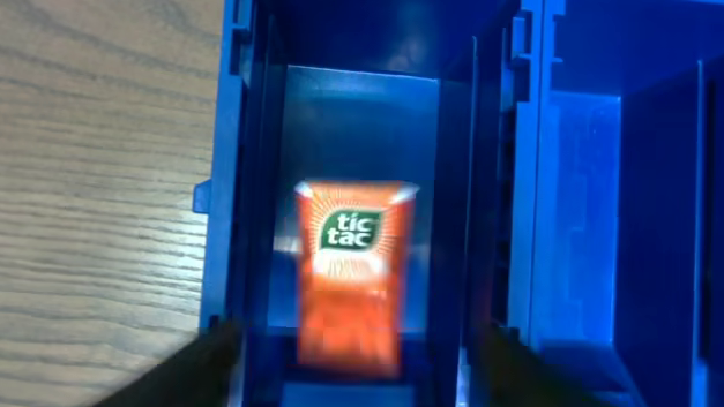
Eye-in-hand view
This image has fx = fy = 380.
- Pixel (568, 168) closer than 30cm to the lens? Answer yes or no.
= yes
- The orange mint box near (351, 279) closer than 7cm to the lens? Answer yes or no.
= no
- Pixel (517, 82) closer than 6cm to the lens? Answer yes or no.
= no
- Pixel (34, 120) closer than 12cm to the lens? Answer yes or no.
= no
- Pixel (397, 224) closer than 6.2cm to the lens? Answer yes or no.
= no
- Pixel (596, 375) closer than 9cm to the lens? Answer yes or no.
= no
